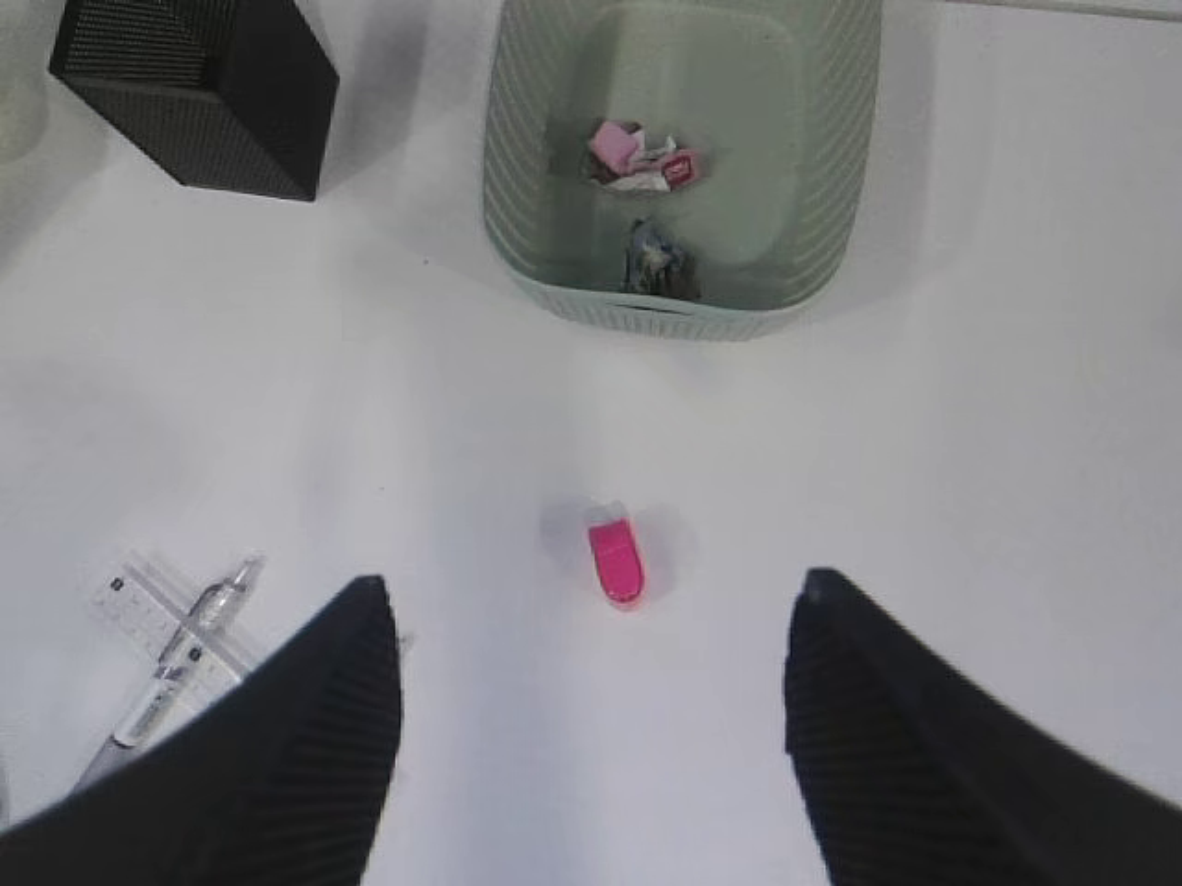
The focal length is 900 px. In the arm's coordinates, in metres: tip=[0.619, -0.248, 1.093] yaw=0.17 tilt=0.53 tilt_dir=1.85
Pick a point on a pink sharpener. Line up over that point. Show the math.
Pink sharpener: pixel (614, 543)
Where the gripper would land: (616, 527)
Gap right in the picture ≈ -0.001 m
Gap up in the picture ≈ -0.007 m
Picture right, in the arm's axes = (cos(yaw), sin(yaw)) = (cos(0.17), sin(0.17)) = (0.986, 0.169)
Picture up, in the arm's axes = (-sin(yaw), cos(yaw)) = (-0.169, 0.986)
Move = gap right · picture right + gap up · picture up = -0.001 · (0.986, 0.169) + (-0.007) · (-0.169, 0.986) = (0.000, -0.007) m
New position = tip + move = (0.619, -0.248) + (0.000, -0.007) = (0.619, -0.255) m
Length of the move = √(0.000² + (-0.007)²) = 0.007 m
Lined up already (within 0.02 m)? 0.007 < 0.02, so yes
